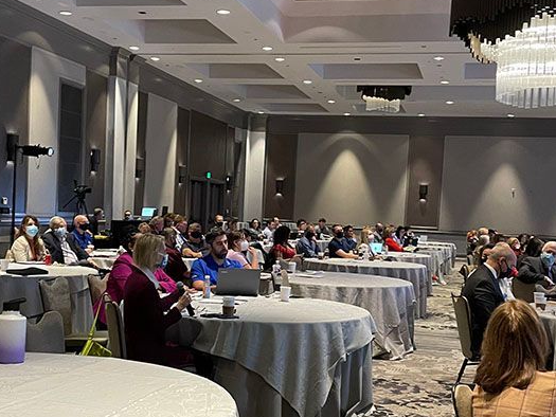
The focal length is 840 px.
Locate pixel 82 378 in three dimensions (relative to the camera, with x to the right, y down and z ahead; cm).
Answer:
(-77, 67, 323)

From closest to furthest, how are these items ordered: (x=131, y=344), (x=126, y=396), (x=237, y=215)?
(x=126, y=396), (x=131, y=344), (x=237, y=215)

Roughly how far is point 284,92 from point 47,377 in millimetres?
20213

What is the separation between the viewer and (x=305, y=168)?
88.5ft

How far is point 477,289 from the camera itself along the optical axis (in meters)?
6.76

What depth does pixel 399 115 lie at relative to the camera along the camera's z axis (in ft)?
86.0

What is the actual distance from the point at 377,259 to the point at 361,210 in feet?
43.7

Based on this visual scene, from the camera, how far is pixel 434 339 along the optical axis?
35.0 ft

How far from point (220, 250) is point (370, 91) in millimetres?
12757

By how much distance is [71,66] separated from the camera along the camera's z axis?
48.4 feet

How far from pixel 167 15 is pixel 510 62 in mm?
6416

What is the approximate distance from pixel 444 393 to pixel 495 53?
3.36 m

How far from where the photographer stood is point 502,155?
25.6m

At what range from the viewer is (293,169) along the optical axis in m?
27.1

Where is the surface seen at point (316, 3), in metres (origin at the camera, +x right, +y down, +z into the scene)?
(0.62, -3.39, 14.24)

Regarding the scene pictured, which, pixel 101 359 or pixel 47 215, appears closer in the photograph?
pixel 101 359

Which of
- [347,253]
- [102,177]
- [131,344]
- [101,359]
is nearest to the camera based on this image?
[101,359]

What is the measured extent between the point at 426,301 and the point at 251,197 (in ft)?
46.7

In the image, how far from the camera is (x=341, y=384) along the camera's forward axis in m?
5.96

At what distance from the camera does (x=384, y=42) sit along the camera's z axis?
1408 cm

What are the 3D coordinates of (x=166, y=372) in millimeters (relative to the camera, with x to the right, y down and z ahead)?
(-467, 687, 3462)

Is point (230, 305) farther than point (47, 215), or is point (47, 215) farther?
point (47, 215)

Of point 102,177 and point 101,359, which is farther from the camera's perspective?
point 102,177
